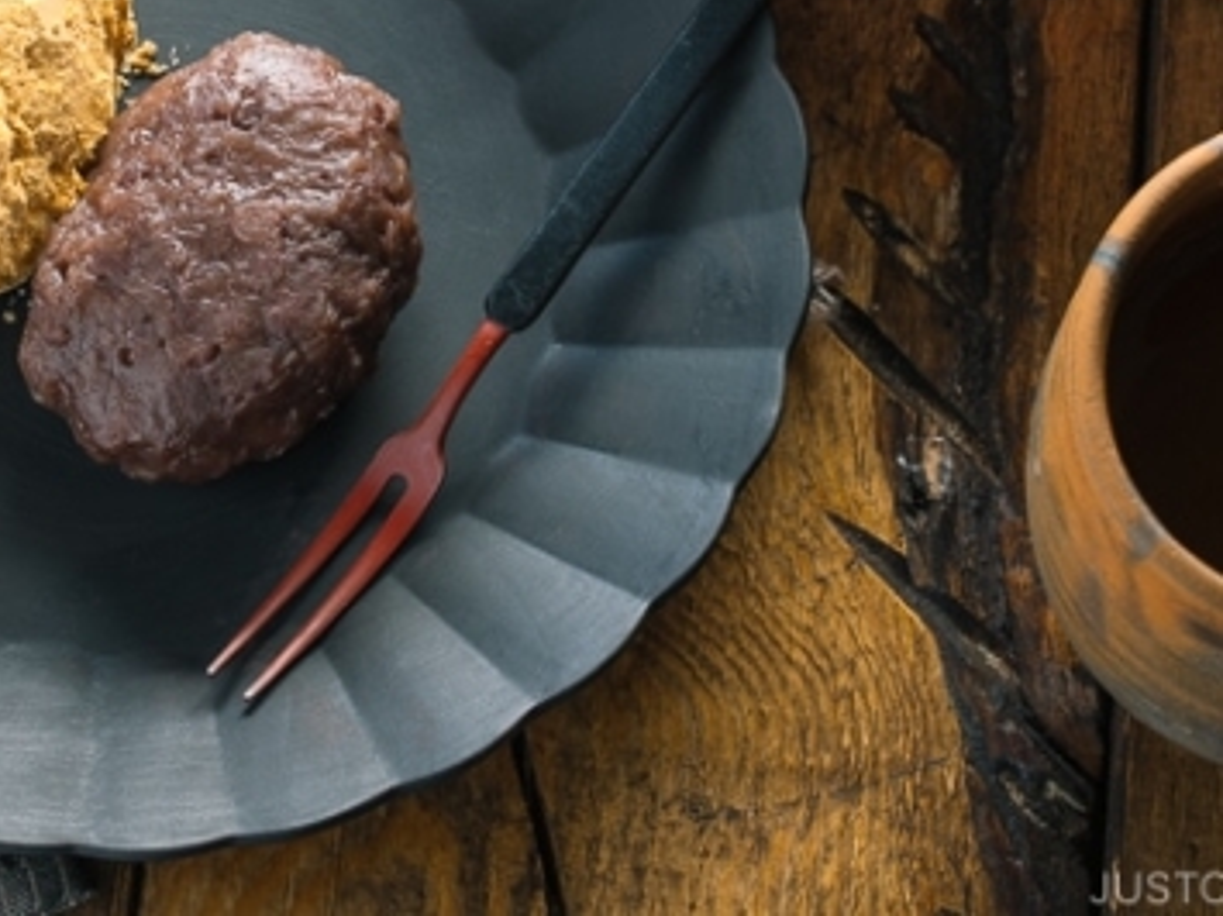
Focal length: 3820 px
- What depth would a depth sensor at the camera report for the spot at [1055, 132] (cm)? Format: JSON
- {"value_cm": 60.6}
- what depth is the metal fork seen at [518, 301] at
Use cm. Format: JSON
- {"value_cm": 56.7}
- Checking: how far is the fork tine seen at [349, 583] from the spot at [649, 105] (cm)? Format: JSON
- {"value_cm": 8.4}
- In this picture, how far from the camera is the fork tine seen at [349, 583] (cm)? Format: JSON
- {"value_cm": 55.9}
